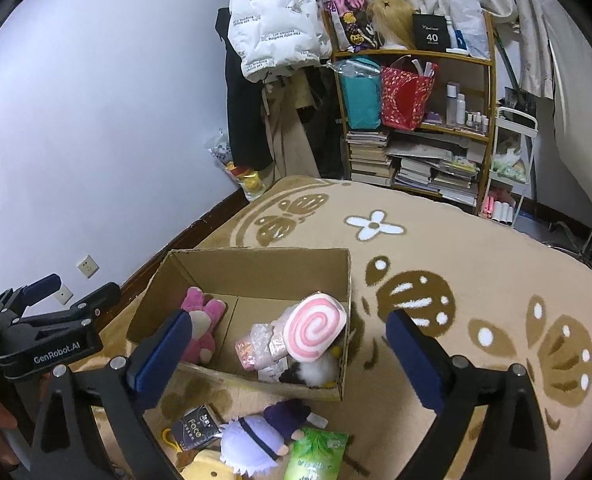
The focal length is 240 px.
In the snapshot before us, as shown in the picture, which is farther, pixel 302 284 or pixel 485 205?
pixel 485 205

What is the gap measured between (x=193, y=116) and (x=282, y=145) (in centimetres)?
48.2

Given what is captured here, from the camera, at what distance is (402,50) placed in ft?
2.153

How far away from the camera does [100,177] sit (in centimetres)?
76.2

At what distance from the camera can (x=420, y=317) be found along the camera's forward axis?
0.920 feet

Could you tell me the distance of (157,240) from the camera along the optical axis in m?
1.099

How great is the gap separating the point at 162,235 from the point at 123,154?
468 millimetres

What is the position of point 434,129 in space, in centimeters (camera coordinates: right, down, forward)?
(57.6, -45.8, 81.0)

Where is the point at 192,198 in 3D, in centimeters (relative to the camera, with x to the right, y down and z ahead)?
(-54.6, -22.3, 118.7)

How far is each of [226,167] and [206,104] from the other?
1.170 ft

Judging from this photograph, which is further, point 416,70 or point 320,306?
point 416,70

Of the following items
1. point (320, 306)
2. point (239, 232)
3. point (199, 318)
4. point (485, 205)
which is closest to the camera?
point (320, 306)

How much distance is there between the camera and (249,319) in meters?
0.330

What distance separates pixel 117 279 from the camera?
3.144 ft

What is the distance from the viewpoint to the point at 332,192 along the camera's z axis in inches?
21.48

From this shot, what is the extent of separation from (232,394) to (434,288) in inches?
12.35

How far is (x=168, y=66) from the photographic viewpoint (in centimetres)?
79.3

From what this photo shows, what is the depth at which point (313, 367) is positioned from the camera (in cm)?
22.6

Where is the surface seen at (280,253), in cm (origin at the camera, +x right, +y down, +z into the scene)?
(-1.7, 1.5, 26.8)

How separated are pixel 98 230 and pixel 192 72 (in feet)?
2.873

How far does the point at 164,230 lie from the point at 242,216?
0.767m

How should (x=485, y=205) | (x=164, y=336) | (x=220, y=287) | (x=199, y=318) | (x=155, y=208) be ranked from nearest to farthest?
(x=164, y=336) → (x=199, y=318) → (x=220, y=287) → (x=485, y=205) → (x=155, y=208)

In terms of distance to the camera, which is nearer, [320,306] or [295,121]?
[320,306]
